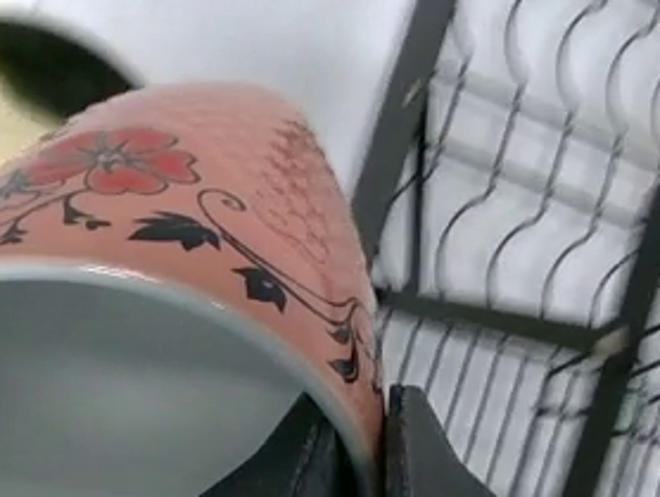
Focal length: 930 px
<question>I want to know how far pixel 551,281 is from the camera.</question>
<answer>20.7 inches</answer>
<question>Distance, pixel 516,22 to pixel 131,336?</question>
<answer>15.1 inches</answer>
<question>For this image, determine the depth of pixel 618,388.</question>
<answer>10.1 inches</answer>
